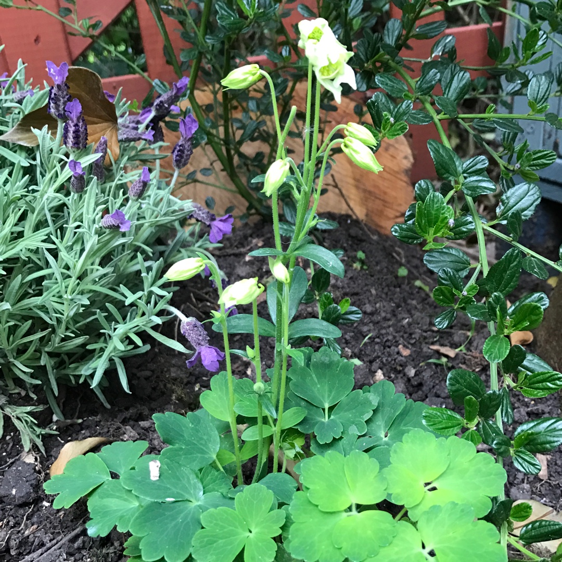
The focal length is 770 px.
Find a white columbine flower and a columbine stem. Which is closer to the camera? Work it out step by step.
White columbine flower: at (327, 55), depth: about 39.0 cm
Columbine stem: at (228, 371), depth: about 45.8 cm
Depths: 39.0 < 45.8
Closer: white columbine flower
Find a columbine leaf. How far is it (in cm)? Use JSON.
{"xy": [441, 473], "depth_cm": 45.5}
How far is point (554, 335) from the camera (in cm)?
68.2
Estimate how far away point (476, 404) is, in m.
0.45
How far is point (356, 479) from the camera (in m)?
0.45
